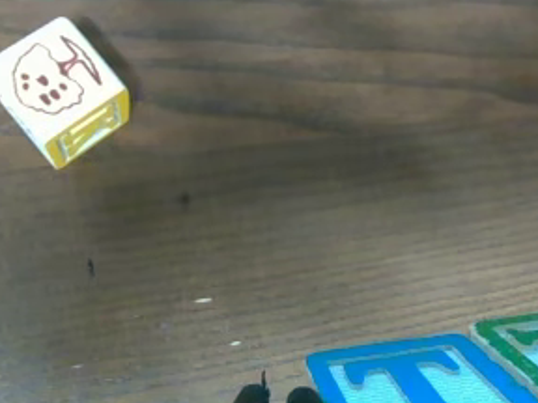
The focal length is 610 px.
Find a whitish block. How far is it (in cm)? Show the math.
Position in the image: (60, 90)
Endpoints: (21, 39), (98, 141)
Apparent span = √((98 − 21)² + (141 − 39)²) = 128 px
Physical span ≈ 3.8 cm
Depth = focal length × physical span ÷ apparent span = 610 × 3.8 ÷ 128 = 18.1 cm
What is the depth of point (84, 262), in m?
0.197
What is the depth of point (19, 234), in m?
0.195
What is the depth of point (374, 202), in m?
0.223
